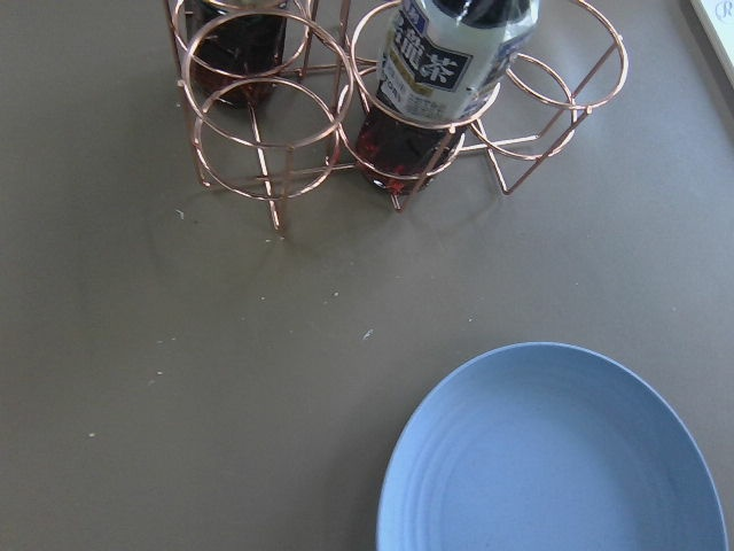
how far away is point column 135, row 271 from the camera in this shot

13.5 inches

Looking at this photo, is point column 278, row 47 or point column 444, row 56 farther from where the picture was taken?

point column 278, row 47

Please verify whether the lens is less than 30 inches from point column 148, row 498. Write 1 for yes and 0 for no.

1

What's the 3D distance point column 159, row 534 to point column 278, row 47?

11.9 inches

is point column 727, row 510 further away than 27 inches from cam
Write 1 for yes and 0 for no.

0

